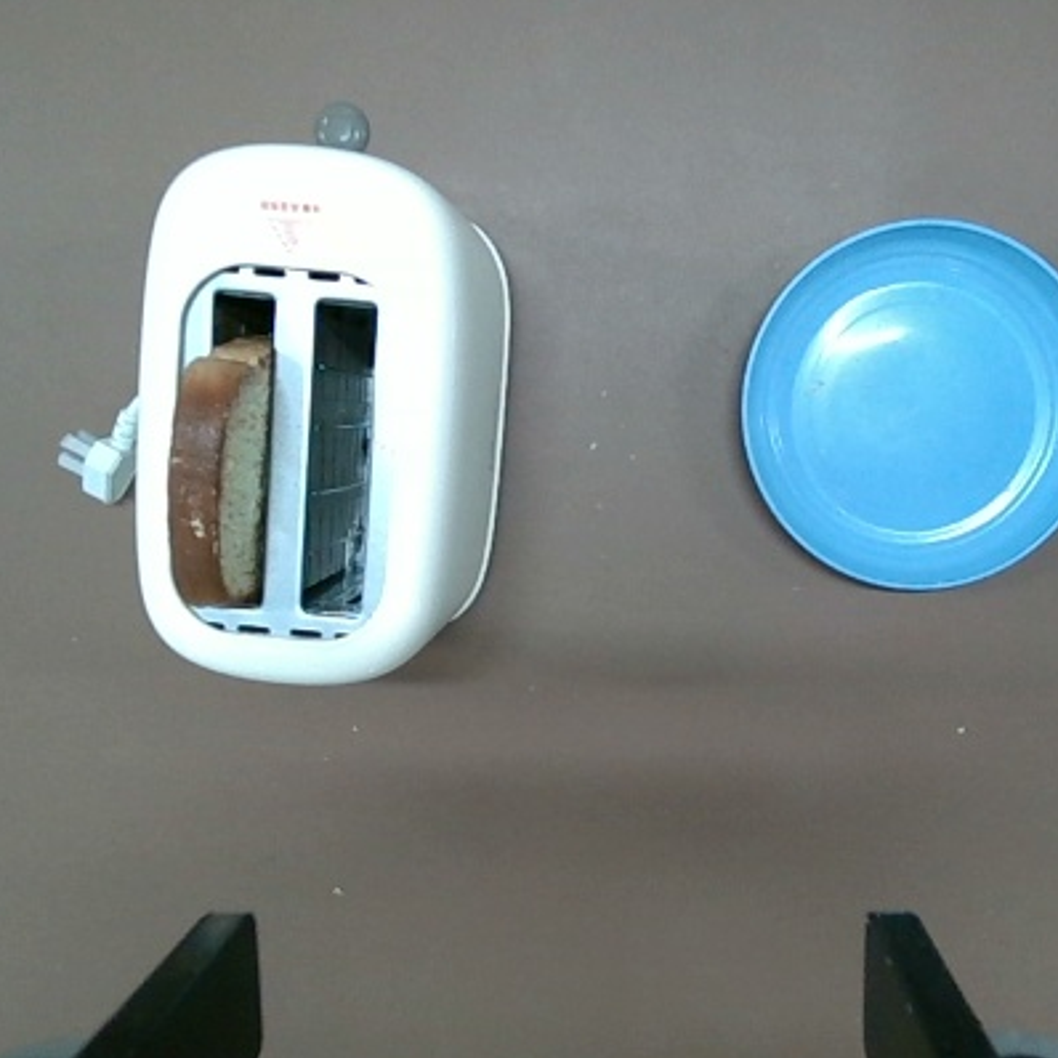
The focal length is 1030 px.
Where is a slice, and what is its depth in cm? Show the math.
Position in the image: (224, 416)
Edges: (211, 605), (225, 343)
Apparent size = √((225 − 211)² + (605 − 343)²) = 262 px
Actual size ≈ 10.2 cm
Distance from the camera = focal length × actual size ÷ apparent size = 1030 × 10.2 ÷ 262 = 40.1 cm
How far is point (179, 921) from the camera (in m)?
0.610
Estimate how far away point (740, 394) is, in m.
0.575
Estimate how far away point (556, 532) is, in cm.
58.3
